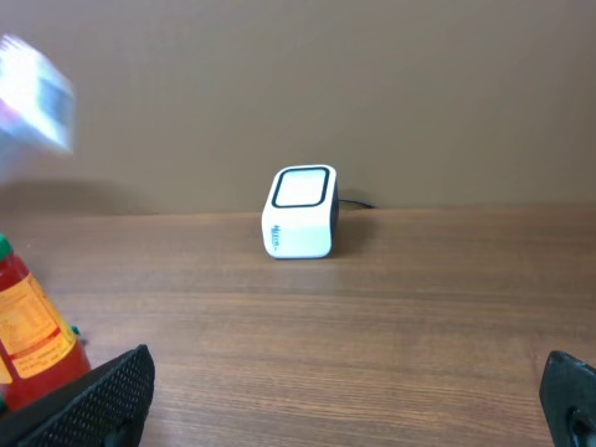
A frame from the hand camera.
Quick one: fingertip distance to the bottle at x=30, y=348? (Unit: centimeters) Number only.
32.3
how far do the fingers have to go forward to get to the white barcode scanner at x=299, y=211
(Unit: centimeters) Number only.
39.7
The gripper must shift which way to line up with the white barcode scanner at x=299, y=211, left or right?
left
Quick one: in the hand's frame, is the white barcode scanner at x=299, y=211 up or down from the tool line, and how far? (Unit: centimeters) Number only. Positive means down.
12.9
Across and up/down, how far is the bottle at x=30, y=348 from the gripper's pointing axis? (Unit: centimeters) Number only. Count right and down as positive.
-24.1, 14.1
